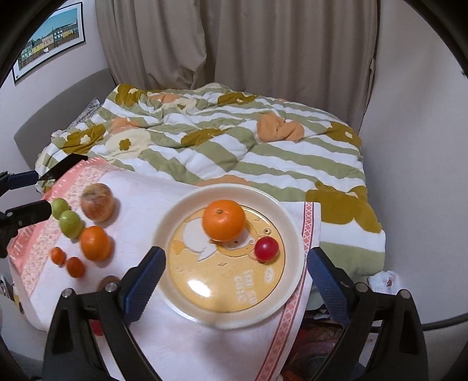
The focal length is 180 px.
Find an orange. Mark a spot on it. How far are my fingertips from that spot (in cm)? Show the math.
Where the fingertips would meet: pixel (235, 249), depth: about 12.9 cm
Orange: pixel (223, 220), depth: about 22.1 cm
Ahead = object depth - fingertip depth = 22.1 - 12.9 = 9.2 cm
Right of the fingertips: about -1.5 cm
Down from the fingertips: about -1.2 cm
Distance = sqrt(ahead^2 + right^2 + down^2) = sqrt(9.2^2 + (-1.5)^2 + (-1.2)^2) = 9.4 cm
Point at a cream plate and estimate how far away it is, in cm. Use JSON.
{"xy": [290, 258], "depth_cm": 21.9}
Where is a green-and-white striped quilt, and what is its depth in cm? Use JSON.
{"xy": [293, 151], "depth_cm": 68.1}
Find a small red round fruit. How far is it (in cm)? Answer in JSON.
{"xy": [267, 248], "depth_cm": 21.6}
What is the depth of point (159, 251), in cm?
10.1
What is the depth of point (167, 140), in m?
0.72
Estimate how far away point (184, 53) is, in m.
0.90
